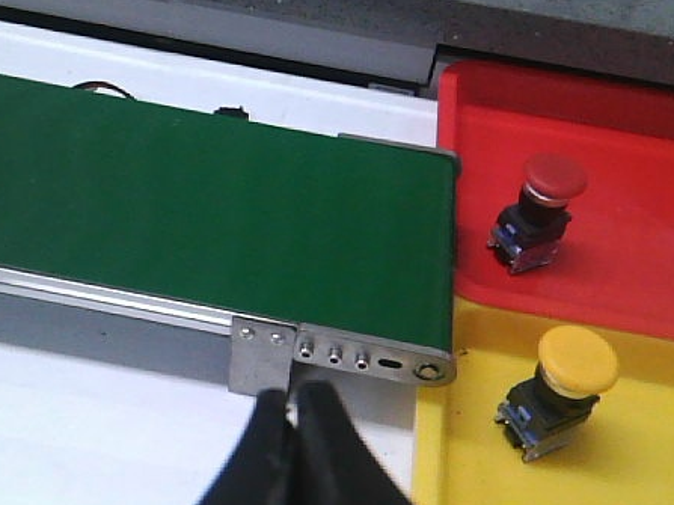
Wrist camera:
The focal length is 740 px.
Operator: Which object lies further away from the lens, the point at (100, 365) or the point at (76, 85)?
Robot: the point at (76, 85)
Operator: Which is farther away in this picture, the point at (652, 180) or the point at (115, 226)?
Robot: the point at (652, 180)
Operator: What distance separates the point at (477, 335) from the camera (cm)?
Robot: 45.3 centimetres
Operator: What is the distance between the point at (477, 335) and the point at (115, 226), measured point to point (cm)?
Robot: 22.1 centimetres
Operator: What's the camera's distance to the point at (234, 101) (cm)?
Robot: 58.8 centimetres
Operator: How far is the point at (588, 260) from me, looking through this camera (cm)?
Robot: 51.8 centimetres
